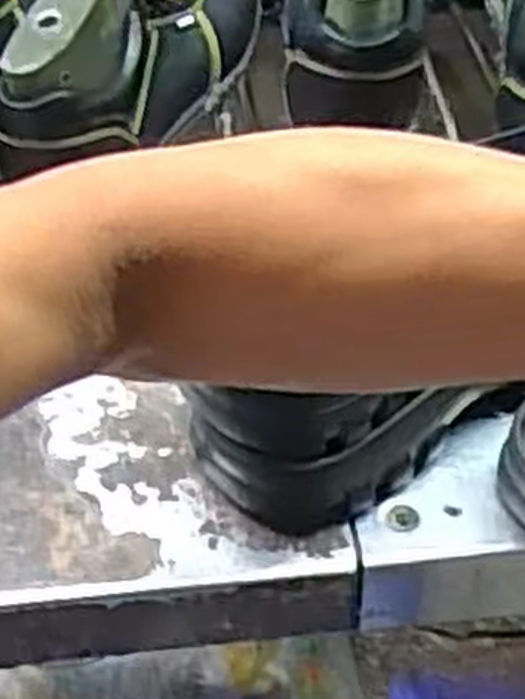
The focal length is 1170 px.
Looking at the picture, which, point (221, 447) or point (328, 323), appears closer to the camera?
point (328, 323)

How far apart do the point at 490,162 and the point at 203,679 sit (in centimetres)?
74.9

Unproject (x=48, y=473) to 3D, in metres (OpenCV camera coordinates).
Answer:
(-0.094, 0.054, 0.504)

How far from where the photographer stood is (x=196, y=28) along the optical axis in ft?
2.391

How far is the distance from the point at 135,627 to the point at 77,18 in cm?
33.3

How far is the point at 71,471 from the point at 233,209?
0.209 m

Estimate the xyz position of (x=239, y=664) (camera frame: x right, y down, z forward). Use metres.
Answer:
(-0.020, 0.274, 1.004)

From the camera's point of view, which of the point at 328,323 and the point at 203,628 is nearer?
the point at 328,323

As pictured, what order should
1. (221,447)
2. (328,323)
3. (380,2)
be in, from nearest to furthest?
(328,323) → (221,447) → (380,2)

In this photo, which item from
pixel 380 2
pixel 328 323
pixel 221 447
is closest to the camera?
pixel 328 323

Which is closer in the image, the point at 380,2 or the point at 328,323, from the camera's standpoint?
the point at 328,323

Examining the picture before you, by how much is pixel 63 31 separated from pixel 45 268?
34.6 centimetres

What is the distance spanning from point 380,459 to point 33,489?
0.149 metres

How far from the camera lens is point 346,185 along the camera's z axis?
335mm

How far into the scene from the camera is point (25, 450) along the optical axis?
0.510 meters

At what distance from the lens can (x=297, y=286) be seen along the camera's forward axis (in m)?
0.336

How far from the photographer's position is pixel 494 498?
1.630ft

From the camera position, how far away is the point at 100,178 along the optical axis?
340 millimetres

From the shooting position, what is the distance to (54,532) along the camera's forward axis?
484 millimetres

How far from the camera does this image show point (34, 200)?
1.082 feet

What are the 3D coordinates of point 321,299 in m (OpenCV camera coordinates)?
(0.017, -0.014, 0.338)

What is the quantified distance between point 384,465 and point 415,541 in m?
0.034

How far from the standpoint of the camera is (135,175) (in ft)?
1.125
